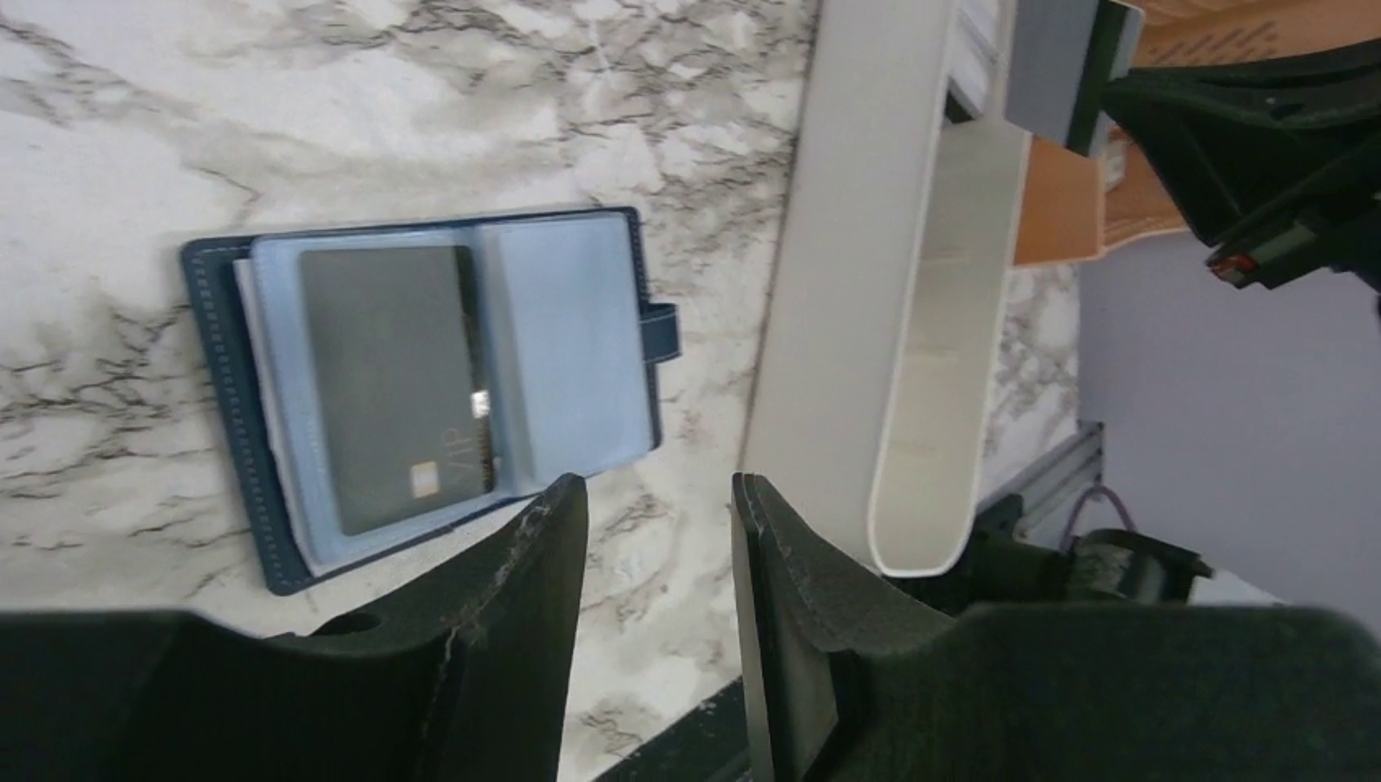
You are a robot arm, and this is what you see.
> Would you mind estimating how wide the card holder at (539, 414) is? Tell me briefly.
It measures about 3.9 inches.
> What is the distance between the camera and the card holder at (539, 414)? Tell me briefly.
About 10.0 inches from the camera.
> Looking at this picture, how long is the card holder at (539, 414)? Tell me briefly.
around 6.3 inches
